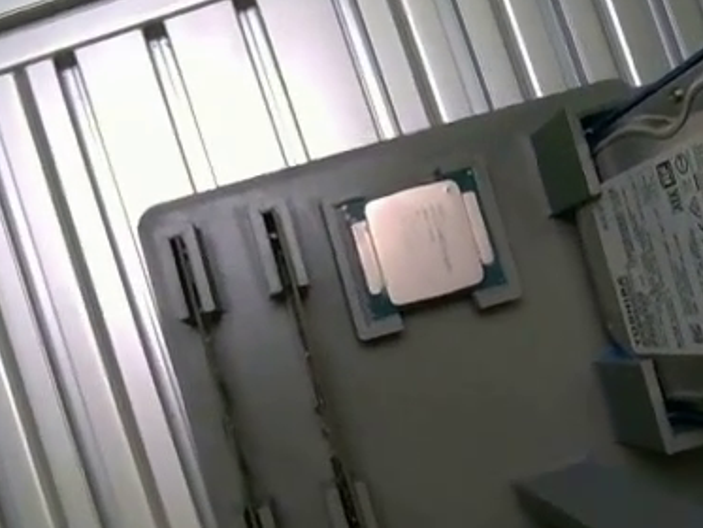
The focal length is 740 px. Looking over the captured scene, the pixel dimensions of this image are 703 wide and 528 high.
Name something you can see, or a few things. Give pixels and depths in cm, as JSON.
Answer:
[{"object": "CPU", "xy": [425, 244], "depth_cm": 29.0}, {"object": "tray", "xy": [472, 412], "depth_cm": 29.7}, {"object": "ram sticks", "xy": [319, 398], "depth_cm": 28.6}]

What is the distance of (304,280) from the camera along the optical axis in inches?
10.77

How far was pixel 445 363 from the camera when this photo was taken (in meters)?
0.30

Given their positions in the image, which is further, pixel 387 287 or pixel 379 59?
pixel 379 59

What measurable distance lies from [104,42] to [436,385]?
197mm

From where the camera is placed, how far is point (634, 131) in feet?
0.81

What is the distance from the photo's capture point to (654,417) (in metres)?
0.27

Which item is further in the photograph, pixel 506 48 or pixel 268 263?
pixel 506 48

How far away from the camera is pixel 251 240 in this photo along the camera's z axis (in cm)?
29.7

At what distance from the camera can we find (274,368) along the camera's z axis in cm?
29.2

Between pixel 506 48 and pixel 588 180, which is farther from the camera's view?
pixel 506 48

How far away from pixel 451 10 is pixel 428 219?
0.319 feet

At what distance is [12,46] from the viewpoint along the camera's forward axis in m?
0.30

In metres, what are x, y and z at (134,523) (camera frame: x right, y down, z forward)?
(-0.087, 0.105, 0.285)

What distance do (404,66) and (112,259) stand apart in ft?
0.47

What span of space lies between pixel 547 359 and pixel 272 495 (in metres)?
0.12

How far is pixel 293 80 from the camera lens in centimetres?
31.4

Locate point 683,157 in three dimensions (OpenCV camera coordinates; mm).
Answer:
(93, -30, 224)
